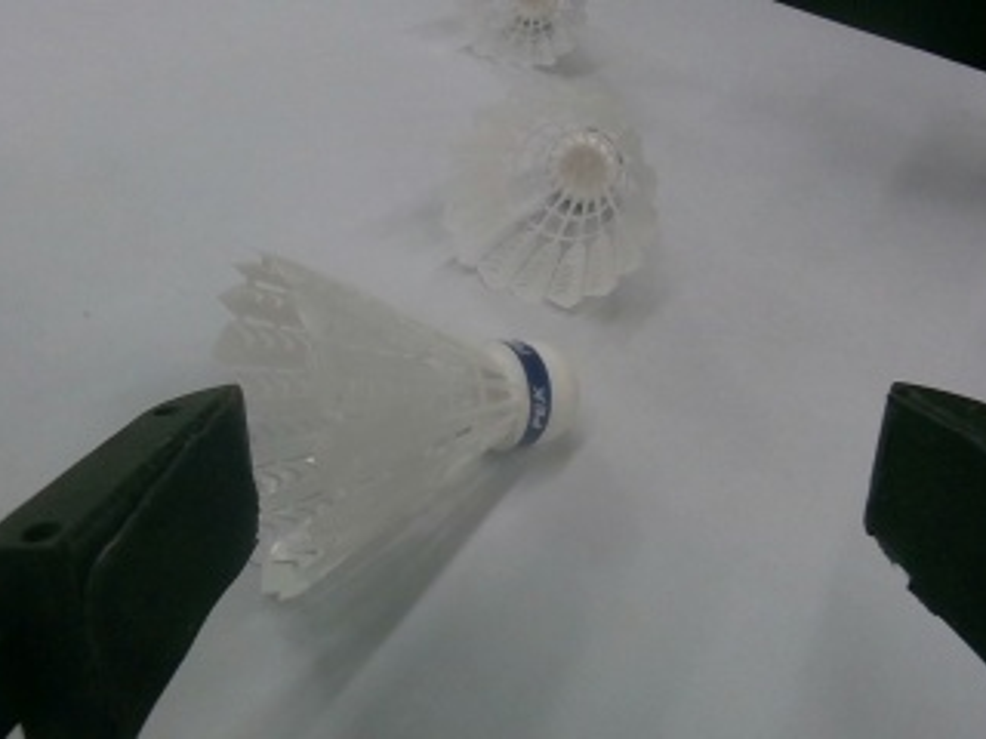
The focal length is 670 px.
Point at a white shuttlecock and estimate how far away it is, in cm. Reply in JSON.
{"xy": [519, 38], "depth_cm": 34.7}
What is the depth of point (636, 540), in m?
0.157
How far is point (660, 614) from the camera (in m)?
0.145
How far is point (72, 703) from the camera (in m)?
0.057
